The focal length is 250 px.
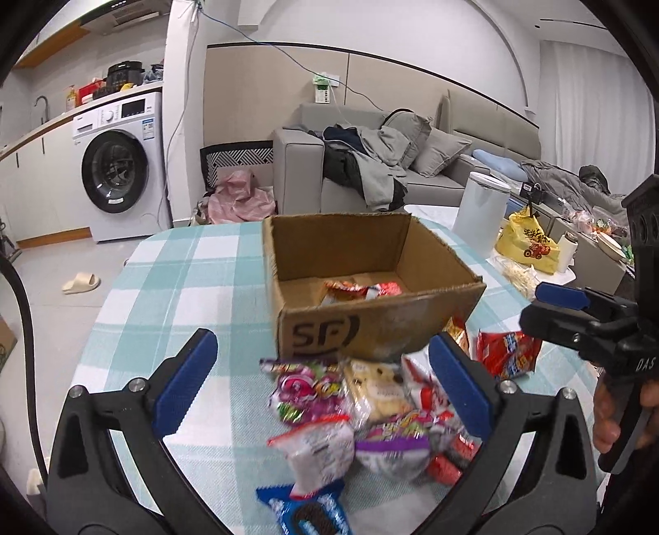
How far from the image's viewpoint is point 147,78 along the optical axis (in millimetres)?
1135

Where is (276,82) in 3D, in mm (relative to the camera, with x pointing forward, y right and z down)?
(2003, -449, -1700)

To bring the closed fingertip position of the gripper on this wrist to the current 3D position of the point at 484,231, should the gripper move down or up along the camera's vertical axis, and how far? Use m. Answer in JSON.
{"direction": "up", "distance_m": 0.125}

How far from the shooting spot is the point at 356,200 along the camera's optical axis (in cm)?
165.7

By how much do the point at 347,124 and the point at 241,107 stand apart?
3.435 feet

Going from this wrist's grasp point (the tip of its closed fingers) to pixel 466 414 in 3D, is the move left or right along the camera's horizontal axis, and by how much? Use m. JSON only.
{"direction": "right", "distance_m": 0.053}

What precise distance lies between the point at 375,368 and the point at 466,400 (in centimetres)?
20.7

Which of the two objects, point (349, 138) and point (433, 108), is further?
point (433, 108)

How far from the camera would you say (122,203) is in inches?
54.43

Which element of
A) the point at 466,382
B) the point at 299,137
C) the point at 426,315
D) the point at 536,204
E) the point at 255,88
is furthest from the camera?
the point at 255,88

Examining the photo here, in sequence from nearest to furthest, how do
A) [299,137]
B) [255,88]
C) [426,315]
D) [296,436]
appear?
[296,436]
[426,315]
[299,137]
[255,88]

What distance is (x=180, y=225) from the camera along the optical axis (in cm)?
174.1

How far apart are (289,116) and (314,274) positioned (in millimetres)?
2310

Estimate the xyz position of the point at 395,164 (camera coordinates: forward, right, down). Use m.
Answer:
(1.749, 0.539, -0.693)

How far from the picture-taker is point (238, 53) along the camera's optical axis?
5.740ft

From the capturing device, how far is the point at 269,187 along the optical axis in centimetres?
237.9

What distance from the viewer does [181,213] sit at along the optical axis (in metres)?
1.704

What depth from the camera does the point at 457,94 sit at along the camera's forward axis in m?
2.151

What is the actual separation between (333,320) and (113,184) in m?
2.016

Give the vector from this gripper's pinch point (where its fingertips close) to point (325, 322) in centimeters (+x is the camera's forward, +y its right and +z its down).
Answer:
(9.7, 0.2, 2.4)

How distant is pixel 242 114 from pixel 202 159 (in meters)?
0.587

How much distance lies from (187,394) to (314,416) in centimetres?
16.9

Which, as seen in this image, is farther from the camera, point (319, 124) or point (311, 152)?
point (319, 124)

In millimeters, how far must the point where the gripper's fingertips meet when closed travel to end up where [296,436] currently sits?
112

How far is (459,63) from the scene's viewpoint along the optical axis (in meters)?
2.050

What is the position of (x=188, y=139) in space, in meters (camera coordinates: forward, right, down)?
(1.547, -1.009, -0.884)
